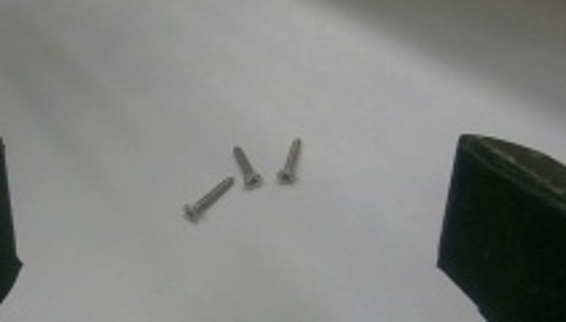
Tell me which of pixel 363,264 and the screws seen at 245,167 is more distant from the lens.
the screws seen at 245,167
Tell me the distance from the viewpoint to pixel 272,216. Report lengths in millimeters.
~212 mm
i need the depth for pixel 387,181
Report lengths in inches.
~8.6 in
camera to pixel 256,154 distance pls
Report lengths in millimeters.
~236 mm
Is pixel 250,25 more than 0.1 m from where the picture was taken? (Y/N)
Y
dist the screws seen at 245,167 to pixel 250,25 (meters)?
~0.105 m
